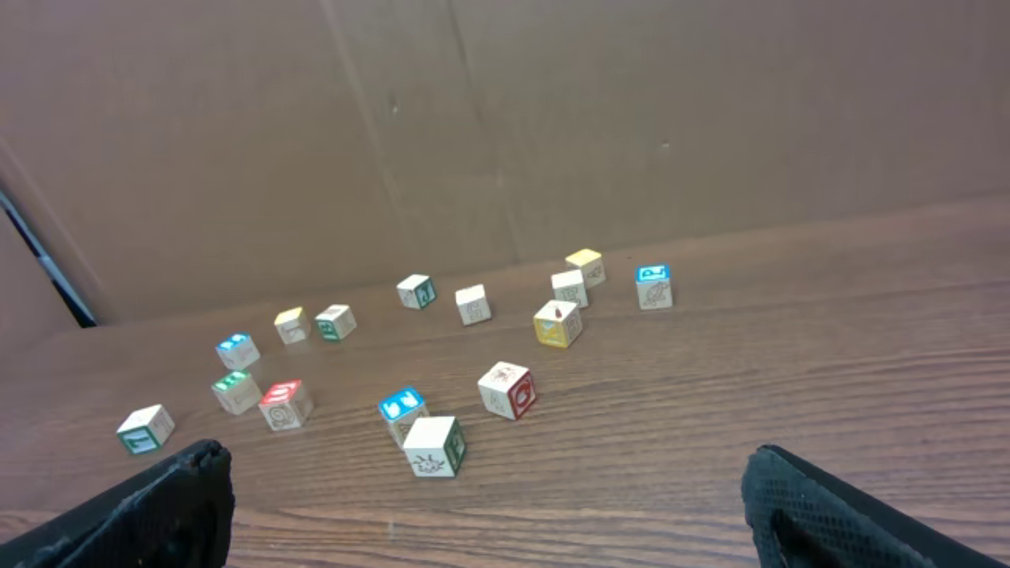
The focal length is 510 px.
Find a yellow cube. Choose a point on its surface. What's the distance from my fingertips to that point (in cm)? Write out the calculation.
Where the fingertips would meet: pixel (499, 469), depth ≈ 9.5 cm
Yellow cube: pixel (556, 321), depth ≈ 44.9 cm
Forward = object depth - fingertip depth = 44.9 - 9.5 = 35.4 cm
Right of the fingertips ≈ 4.9 cm
Down from the fingertips ≈ -0.1 cm
Distance = √(forward² + right² + down²) = √(35.4² + 4.9² + (-0.1)²) = 35.7 cm
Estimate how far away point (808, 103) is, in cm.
50.9
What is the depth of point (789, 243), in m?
0.519
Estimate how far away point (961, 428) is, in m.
0.285
